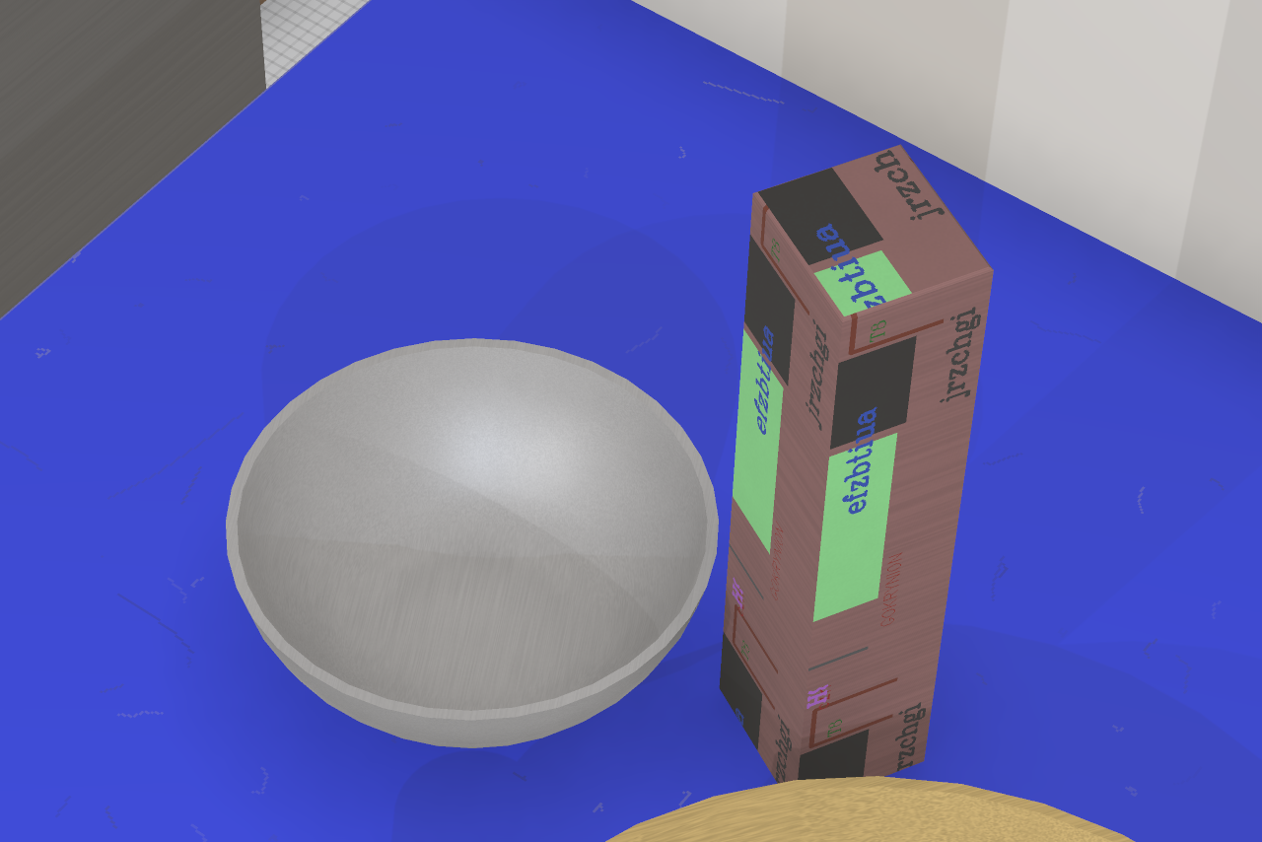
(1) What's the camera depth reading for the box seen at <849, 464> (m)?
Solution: about 0.857 m
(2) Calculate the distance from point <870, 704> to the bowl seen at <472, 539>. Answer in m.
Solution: about 0.135 m
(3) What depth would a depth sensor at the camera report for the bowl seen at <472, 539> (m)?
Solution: about 1.012 m
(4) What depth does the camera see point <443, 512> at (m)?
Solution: about 1.014 m
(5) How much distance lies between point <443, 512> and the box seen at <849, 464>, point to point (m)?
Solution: about 0.189 m
